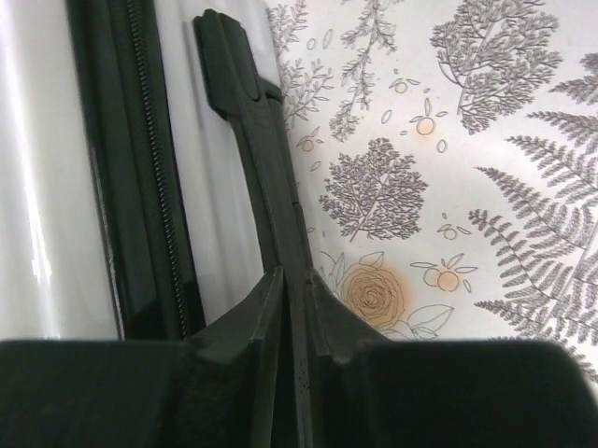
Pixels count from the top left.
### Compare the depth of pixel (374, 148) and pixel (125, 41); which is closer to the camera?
That's pixel (125, 41).

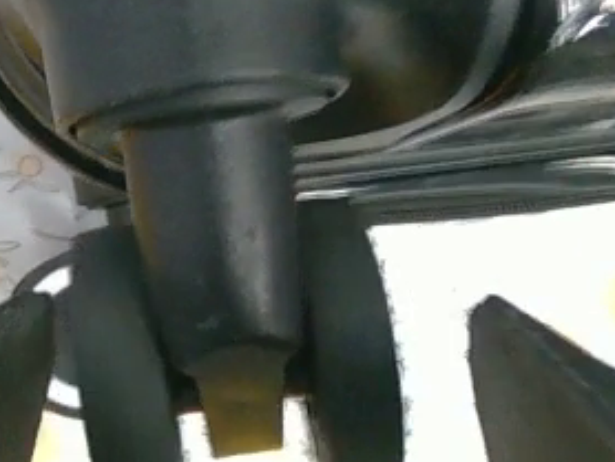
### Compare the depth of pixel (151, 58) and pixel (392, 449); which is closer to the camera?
That's pixel (151, 58).

